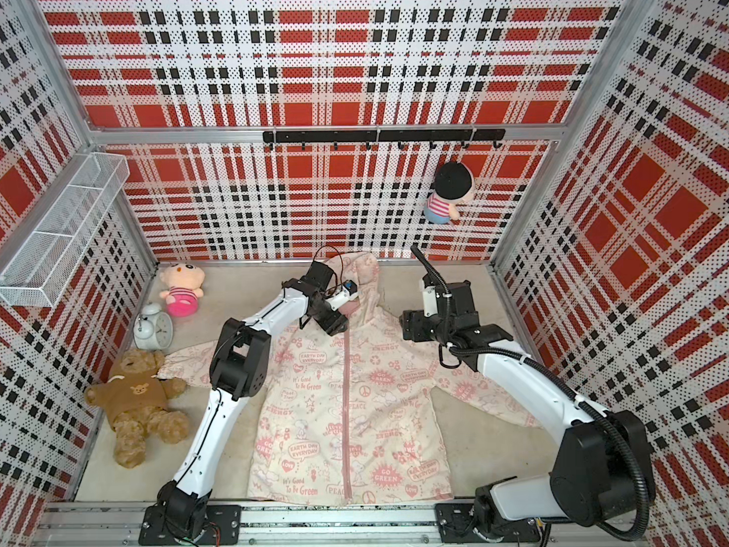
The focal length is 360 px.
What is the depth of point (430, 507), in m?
0.781
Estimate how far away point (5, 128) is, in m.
0.683
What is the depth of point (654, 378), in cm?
71.0
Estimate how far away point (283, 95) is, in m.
0.859
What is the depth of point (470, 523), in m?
0.743
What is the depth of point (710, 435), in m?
0.615
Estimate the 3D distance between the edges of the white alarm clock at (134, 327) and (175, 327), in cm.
13.0
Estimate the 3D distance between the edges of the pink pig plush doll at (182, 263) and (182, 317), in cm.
16.4
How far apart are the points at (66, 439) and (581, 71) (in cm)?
144.9
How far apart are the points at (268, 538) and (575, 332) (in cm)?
87.3
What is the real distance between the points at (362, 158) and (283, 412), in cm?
70.2
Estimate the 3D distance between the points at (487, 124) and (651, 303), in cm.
53.6
